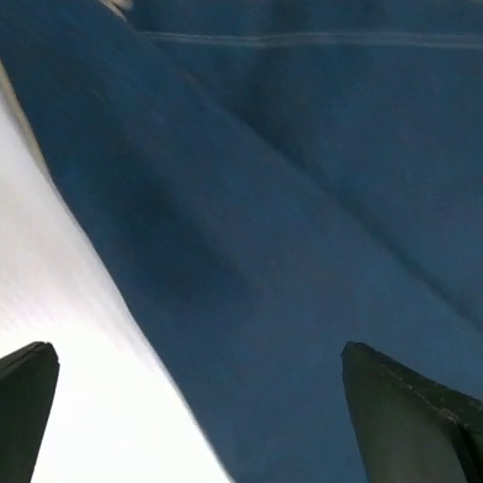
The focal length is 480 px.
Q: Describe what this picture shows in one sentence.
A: A close view from a gripper with two dark fingers at the lower corners, over a folded dark blue cloth with a line of stitching, lying on a bright white surface.
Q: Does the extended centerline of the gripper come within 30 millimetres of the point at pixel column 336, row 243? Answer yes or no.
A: no
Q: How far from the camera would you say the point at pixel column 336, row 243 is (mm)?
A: 221 millimetres
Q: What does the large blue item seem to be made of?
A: Woven fabric, possibly denim
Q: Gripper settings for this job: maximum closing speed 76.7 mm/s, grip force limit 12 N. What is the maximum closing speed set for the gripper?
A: The maximum closing speed is set to 76.7 mm/s.
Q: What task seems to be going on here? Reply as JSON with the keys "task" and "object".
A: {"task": "handling or folding fabric", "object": "dark blue cloth"}
